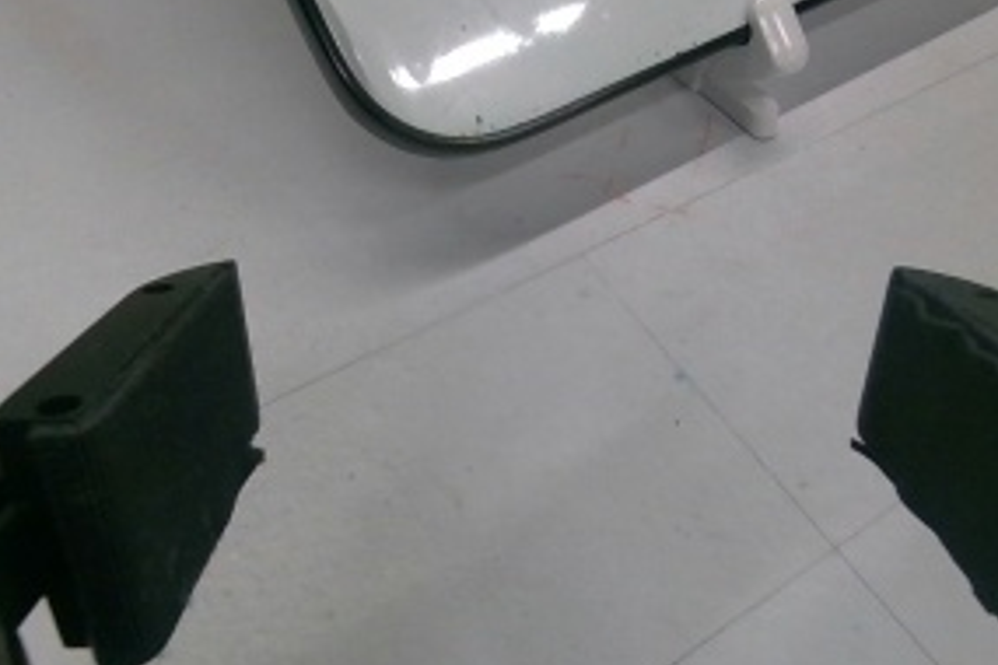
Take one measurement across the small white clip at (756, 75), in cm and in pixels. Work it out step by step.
Actual span ≈ 3.1 cm
Edge pixels: (722, 110), (799, 33)
Span in the image = √((799 − 722)² + (110 − 33)²) = 109 px
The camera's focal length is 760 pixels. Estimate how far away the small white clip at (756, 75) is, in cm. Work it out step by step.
Distance from the camera = focal length × actual span / span in the image = 760 × 3.1 / 109 = 21.6 cm
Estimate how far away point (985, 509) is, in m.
0.08
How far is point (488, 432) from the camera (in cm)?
17.1
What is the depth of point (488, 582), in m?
0.15
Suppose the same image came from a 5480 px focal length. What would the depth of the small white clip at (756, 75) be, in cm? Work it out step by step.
Distance from the camera = focal length × actual span / span in the image = 5480 × 3.1 / 109 = 155.9 cm
